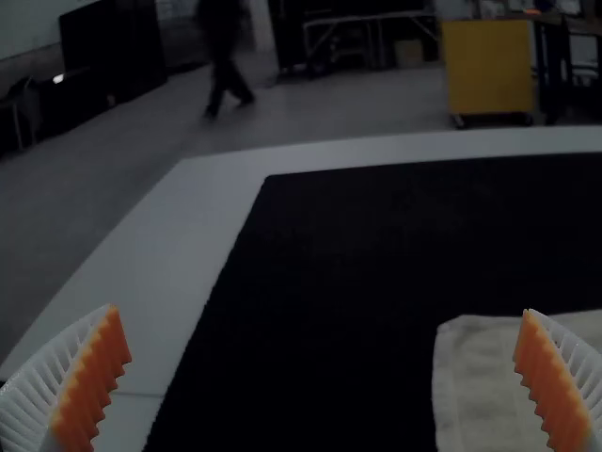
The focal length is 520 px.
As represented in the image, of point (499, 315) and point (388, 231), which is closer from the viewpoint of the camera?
point (499, 315)

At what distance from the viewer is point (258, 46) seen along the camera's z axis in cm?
731.2

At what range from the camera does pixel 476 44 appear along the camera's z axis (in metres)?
3.593

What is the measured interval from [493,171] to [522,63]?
330.3 cm

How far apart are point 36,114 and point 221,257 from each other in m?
6.060

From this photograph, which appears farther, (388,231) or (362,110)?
(362,110)

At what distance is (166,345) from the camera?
19.16 inches

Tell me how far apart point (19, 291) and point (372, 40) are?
540.6 cm

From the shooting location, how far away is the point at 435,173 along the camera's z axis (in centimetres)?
82.7

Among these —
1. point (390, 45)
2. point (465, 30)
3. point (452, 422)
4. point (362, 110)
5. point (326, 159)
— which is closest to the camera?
point (452, 422)

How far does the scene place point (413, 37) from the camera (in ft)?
20.423

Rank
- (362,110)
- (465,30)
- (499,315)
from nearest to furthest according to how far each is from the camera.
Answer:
(499,315) < (465,30) < (362,110)

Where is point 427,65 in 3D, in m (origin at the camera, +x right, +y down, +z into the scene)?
(1.363, -2.244, 6.436)

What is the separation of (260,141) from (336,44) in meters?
3.033

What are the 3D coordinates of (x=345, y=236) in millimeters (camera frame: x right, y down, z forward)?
(27, 2, 654)

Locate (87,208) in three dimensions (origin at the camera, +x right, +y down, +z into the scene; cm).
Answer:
(-161.3, -18.2, 319.5)

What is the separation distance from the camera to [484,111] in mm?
3827

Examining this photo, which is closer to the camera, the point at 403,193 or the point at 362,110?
the point at 403,193

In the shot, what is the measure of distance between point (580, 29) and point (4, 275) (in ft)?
13.840

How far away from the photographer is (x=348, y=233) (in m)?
0.665

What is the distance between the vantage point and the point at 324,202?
76.8 cm

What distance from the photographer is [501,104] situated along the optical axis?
3.774 m

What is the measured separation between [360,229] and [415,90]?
475.7cm
